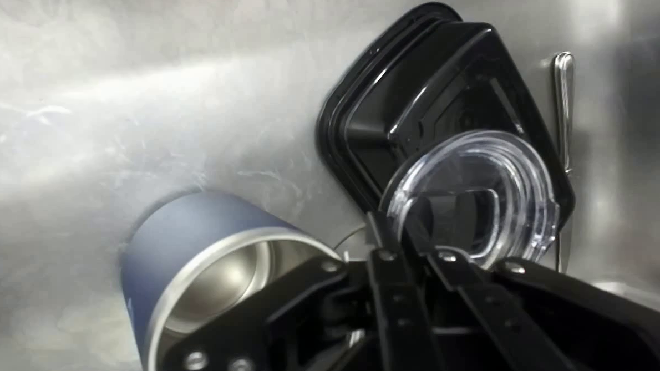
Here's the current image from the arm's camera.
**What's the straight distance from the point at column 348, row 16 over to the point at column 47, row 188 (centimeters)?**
19.7 centimeters

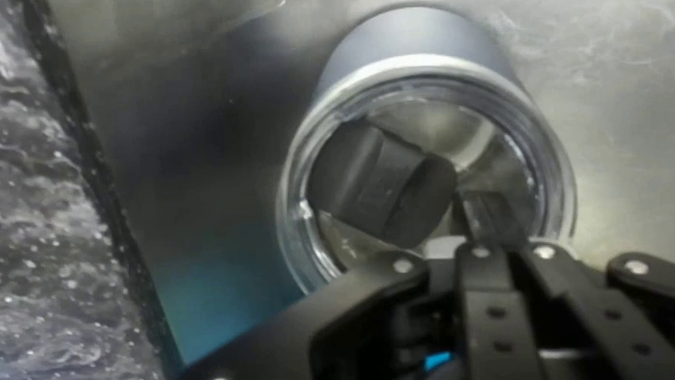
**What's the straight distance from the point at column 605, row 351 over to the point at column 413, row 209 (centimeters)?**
9.1 centimeters

